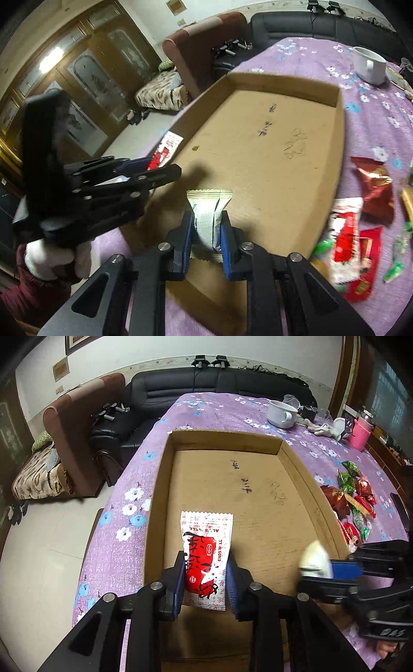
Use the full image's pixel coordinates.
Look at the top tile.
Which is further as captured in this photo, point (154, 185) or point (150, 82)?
point (150, 82)

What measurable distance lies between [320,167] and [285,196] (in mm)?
53

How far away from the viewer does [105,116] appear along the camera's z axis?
7.580 ft

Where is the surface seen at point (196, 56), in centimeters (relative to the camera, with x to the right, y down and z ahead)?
(-7.3, -92.7, 101.0)

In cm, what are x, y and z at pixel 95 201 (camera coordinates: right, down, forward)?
(-7.5, 1.9, 8.8)

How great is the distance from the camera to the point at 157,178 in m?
0.14

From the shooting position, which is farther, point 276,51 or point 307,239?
point 276,51

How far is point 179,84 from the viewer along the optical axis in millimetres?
1405

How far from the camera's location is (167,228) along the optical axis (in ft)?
0.57

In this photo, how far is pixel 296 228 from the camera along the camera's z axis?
0.12 metres

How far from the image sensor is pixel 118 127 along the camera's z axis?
255.5 centimetres

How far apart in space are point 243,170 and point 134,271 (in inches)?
5.72

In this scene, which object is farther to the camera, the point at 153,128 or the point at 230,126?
the point at 153,128

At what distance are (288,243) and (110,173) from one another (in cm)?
19.6

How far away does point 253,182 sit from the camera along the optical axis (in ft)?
0.52

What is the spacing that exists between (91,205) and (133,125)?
2769mm

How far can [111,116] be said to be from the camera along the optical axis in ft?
7.84

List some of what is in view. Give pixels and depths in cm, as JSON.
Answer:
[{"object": "red packet", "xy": [167, 147], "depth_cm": 17.1}]
